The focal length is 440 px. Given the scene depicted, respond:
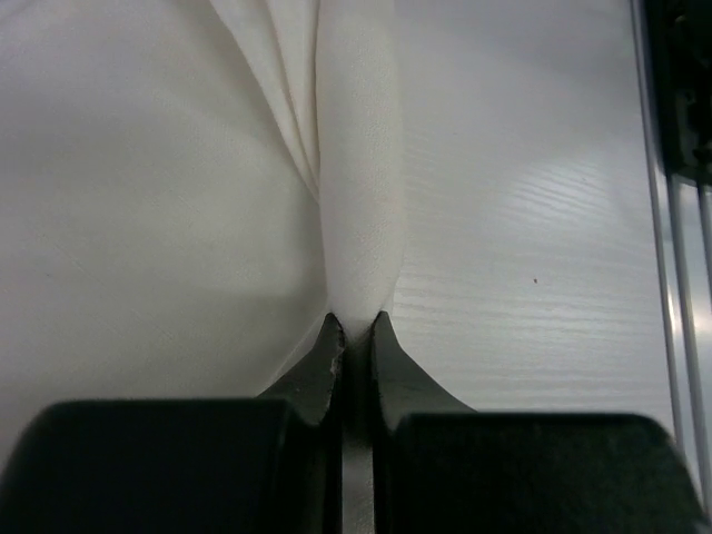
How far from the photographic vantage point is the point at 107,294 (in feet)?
0.429

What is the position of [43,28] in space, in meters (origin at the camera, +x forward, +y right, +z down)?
(0.137, -0.101, -0.077)

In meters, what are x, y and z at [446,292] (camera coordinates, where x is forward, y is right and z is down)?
(0.182, 0.035, 0.010)

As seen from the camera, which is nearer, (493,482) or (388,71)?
(493,482)

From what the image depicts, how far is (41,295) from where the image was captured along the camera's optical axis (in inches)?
4.87

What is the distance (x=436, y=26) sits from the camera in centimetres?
21.0

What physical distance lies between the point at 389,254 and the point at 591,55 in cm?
20.7

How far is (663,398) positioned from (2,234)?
0.292 meters

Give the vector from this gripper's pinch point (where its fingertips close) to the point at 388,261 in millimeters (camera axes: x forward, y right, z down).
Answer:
(3, 11, -21)

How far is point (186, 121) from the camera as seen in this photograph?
15.1 cm

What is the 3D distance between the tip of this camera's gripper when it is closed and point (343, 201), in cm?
4.2

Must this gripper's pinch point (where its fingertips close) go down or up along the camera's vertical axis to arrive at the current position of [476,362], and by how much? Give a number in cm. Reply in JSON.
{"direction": "down", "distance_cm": 2.0}

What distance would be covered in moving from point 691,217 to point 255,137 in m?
0.268

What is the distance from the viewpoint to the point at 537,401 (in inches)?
7.55

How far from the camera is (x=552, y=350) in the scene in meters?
0.201

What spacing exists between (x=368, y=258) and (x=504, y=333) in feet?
0.265

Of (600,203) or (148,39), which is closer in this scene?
(148,39)

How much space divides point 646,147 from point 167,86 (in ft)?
0.881

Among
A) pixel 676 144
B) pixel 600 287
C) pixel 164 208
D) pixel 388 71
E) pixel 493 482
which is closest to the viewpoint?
pixel 493 482

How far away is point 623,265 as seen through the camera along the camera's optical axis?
23.4 centimetres

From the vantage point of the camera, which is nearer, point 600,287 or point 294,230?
point 294,230

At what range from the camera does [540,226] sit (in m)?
0.213

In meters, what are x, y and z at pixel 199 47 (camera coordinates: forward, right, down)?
(0.158, -0.059, -0.081)

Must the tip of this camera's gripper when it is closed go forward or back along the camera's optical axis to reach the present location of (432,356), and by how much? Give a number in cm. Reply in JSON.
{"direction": "forward", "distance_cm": 2.4}

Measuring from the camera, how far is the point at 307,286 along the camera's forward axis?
0.157m

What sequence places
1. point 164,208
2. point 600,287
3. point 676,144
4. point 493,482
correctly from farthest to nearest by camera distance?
point 676,144, point 600,287, point 164,208, point 493,482
